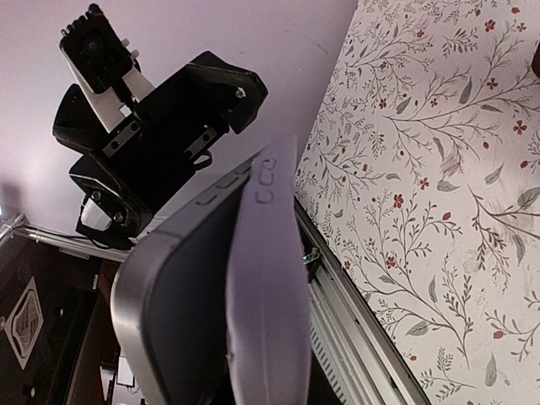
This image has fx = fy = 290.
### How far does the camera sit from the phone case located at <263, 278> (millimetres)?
56 millimeters

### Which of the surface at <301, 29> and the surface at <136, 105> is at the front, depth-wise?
the surface at <136, 105>

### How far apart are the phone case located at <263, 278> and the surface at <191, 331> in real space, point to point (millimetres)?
23 millimeters

